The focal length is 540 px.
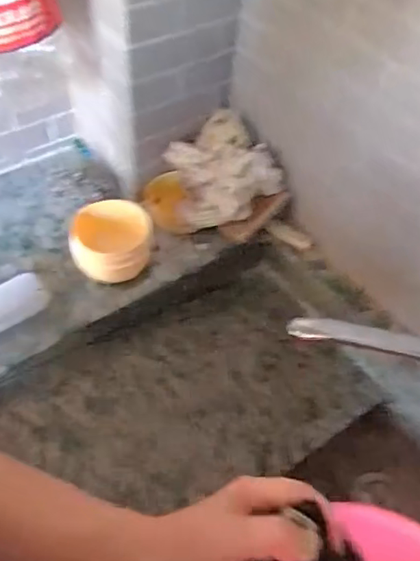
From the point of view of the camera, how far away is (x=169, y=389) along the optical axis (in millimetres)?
747

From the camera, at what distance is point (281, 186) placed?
2.634 feet

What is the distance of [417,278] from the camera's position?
689 mm

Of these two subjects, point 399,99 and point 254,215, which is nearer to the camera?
point 399,99

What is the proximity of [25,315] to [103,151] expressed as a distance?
12.27 inches

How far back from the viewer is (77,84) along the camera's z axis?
0.805m

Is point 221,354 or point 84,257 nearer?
point 84,257

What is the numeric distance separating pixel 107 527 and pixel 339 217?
517mm

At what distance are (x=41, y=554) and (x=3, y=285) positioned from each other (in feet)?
1.309

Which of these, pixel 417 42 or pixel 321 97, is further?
pixel 321 97

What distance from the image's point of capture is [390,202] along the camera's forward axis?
684mm

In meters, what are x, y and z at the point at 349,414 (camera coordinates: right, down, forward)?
(0.199, 0.190, 0.775)

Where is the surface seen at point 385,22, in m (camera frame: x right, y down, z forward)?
(0.187, -0.274, 0.555)

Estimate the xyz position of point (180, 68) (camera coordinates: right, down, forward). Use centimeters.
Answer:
(-4.0, -28.7, 71.4)

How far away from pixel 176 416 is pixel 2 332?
248 millimetres

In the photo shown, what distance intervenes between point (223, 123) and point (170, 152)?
0.090 m

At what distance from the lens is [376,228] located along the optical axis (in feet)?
2.338

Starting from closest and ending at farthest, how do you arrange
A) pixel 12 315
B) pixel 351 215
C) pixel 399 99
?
1. pixel 399 99
2. pixel 12 315
3. pixel 351 215

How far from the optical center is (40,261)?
29.98 inches

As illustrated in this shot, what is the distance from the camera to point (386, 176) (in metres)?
0.675

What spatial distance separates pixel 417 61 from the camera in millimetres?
554

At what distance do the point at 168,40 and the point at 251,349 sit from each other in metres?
0.451

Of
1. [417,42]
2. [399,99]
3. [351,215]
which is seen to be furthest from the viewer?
[351,215]
